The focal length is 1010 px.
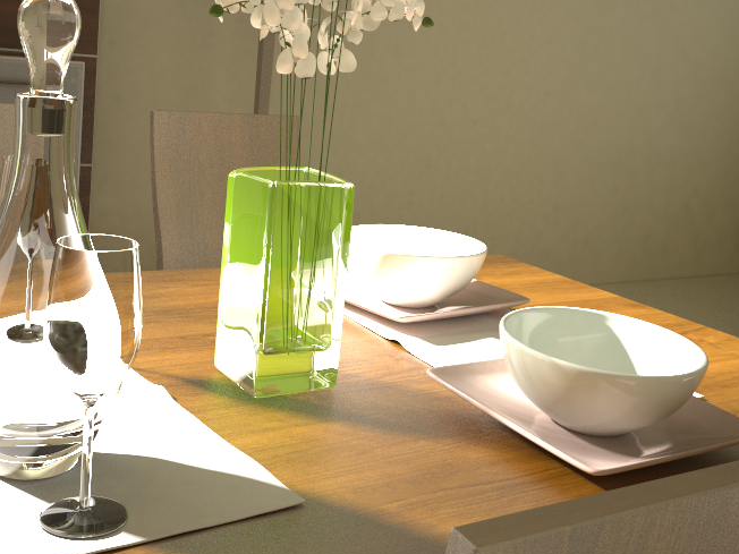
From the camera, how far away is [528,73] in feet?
16.0

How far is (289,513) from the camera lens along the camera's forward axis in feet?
2.94

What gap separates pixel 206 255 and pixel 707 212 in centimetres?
447

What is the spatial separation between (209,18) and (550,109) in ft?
6.27

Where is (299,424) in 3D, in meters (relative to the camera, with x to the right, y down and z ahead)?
(-0.07, 0.16, 1.10)

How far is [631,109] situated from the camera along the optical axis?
5.35m

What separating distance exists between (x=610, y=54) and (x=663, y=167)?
799 mm

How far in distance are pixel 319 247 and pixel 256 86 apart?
8.96ft

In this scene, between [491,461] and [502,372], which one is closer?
[491,461]

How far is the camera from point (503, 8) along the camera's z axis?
4.70 m

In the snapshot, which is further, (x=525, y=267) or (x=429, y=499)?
(x=525, y=267)

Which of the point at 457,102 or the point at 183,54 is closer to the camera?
the point at 183,54

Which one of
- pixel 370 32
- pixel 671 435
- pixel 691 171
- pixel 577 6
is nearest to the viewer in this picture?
pixel 671 435

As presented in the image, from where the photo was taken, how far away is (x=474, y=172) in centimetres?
485

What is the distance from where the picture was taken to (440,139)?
4.68 meters

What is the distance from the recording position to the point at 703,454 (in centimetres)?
112

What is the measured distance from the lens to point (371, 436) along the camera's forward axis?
42.6 inches

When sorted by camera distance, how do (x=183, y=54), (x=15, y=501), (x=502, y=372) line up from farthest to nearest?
1. (x=183, y=54)
2. (x=502, y=372)
3. (x=15, y=501)

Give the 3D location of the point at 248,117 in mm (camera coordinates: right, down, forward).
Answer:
(-264, -350, 2185)

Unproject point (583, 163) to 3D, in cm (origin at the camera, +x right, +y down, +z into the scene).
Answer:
(112, -60, 524)

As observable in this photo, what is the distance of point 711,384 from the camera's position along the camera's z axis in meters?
1.37

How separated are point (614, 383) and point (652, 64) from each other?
4672 mm

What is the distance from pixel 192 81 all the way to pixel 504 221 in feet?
6.02
